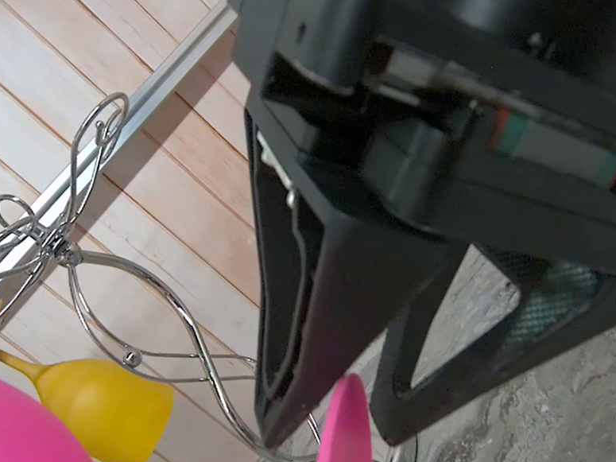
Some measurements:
Q: Estimate the camera's range to the spot at <67, 175>. (in cm) Number only.
A: 61.1
Q: What's the depth of the spot at <350, 432> in this frame? (in cm) Number only.
A: 11.4
Q: Measure the spot at <282, 320> to the spot at <142, 381>, straight line. (in cm) Number only.
A: 38.6
Q: Compute the depth of the spot at <142, 381> in camera coordinates. (in cm) Number only.
A: 47.8
